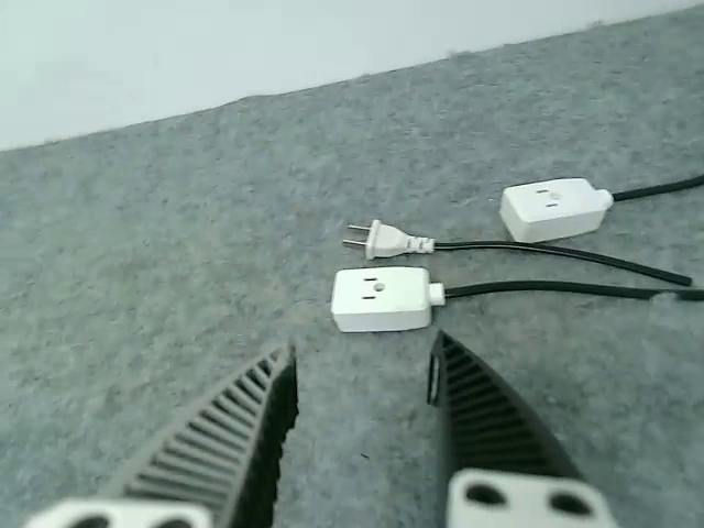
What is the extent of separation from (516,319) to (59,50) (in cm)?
42.4

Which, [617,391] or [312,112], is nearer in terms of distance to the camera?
[617,391]

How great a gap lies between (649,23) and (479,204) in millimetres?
246

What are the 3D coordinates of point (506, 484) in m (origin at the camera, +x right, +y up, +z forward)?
(0.024, -0.034, 0.077)

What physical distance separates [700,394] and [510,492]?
184mm

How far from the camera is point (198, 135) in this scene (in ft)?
1.423

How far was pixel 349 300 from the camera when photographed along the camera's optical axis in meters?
0.260

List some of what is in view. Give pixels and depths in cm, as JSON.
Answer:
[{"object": "plug", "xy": [380, 237], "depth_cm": 29.8}, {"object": "boxy white socket", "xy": [380, 299], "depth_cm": 25.5}]

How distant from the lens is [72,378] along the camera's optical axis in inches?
11.19

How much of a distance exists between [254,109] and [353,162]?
133 millimetres

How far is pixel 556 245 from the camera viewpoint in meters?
0.279

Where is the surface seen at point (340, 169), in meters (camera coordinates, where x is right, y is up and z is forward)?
(-0.007, 0.069, 0.364)

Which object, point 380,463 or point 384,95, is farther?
point 384,95

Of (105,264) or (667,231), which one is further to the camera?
(105,264)

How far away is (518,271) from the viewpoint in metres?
0.273

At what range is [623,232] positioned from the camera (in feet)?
0.900

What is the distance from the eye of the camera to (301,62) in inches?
17.25

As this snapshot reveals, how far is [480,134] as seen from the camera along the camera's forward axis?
35.8 cm
